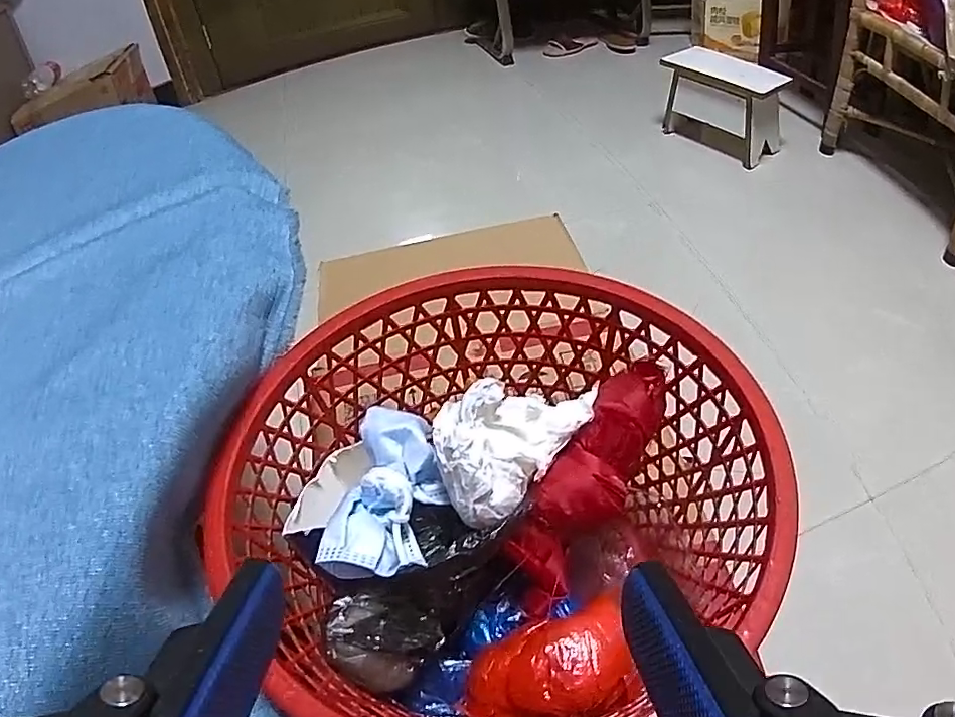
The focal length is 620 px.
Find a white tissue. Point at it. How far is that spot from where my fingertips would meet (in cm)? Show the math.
Where the fingertips would meet: pixel (450, 569), depth ≈ 12.9 cm
White tissue: pixel (495, 444), depth ≈ 24.8 cm
Ahead = object depth - fingertip depth = 24.8 - 12.9 = 11.9 cm
Right of the fingertips ≈ 1.9 cm
Down from the fingertips ≈ -1.8 cm
Straight-line distance = √(ahead² + right² + down²) = √(11.9² + 1.9² + (-1.8)²) = 12.2 cm
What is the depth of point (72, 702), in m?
0.16
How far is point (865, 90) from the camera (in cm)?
123.8
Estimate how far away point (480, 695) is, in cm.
22.8
